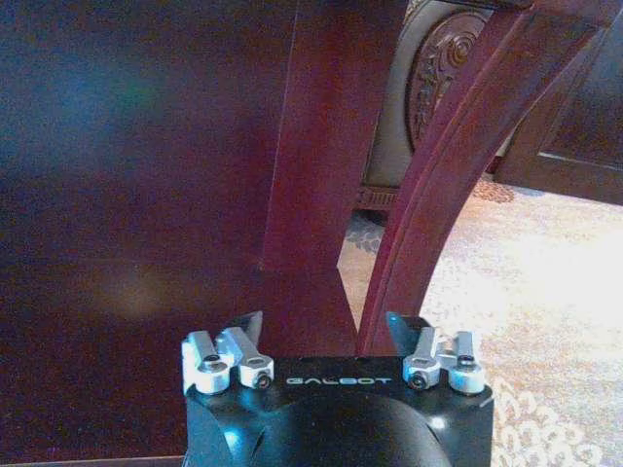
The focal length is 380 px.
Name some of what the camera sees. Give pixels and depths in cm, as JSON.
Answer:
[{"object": "curved table leg", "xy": [458, 165], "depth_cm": 37.3}]

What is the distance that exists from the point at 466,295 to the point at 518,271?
0.267 m

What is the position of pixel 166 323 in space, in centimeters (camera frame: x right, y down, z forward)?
(-25.5, 15.8, 68.8)

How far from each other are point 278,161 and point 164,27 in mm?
282

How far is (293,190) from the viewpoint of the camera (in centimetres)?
75.8

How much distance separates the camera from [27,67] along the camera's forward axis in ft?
1.886

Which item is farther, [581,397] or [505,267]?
[505,267]

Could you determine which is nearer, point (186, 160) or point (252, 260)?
point (186, 160)

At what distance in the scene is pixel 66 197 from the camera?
68.9 centimetres

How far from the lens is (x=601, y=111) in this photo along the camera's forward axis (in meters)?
1.605

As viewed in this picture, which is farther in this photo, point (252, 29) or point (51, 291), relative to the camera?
point (51, 291)

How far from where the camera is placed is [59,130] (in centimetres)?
62.9

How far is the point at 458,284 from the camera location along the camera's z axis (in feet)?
3.522

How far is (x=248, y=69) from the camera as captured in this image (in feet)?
2.058

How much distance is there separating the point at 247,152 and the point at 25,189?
39.8cm

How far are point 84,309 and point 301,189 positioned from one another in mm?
457

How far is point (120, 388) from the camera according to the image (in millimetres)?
577

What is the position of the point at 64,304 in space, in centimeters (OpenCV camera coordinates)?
(-43.8, 12.2, 68.1)
